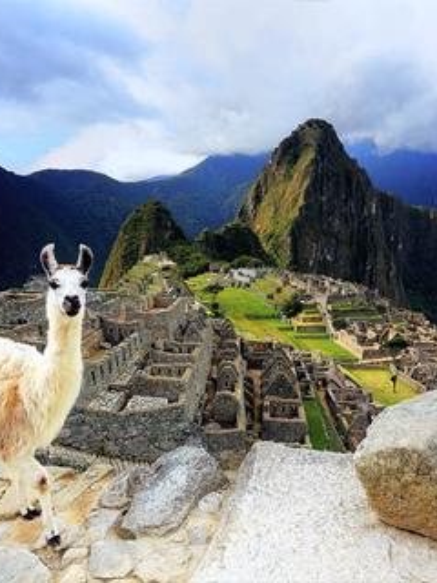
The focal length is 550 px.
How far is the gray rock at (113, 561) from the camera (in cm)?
338.9
